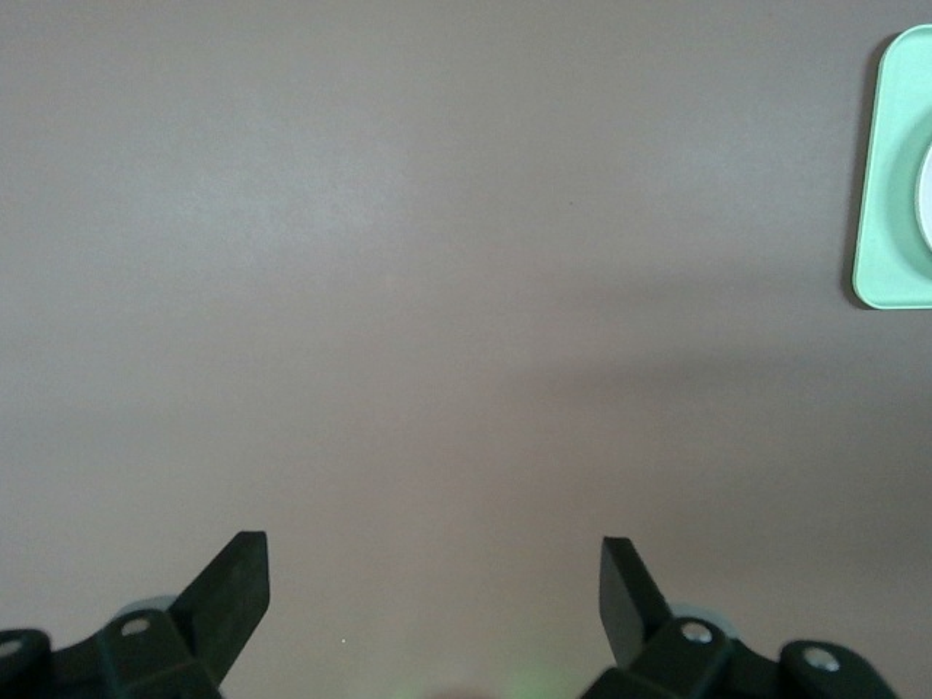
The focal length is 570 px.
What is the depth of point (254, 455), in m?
0.617
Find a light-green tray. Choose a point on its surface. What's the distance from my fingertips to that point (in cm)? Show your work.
Where the fingertips would meet: at (435, 569), depth ≈ 16.4 cm
Light-green tray: at (894, 255), depth ≈ 57.3 cm
Forward = object depth − fingertip depth = 57.3 − 16.4 = 40.9 cm
Right of the fingertips ≈ 44.5 cm
Down from the fingertips ≈ -16.5 cm
Straight-line distance = √(forward² + right² + down²) = √(40.9² + 44.5² + (-16.5)²) = 62.7 cm
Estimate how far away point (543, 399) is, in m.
0.604
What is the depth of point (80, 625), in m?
0.657
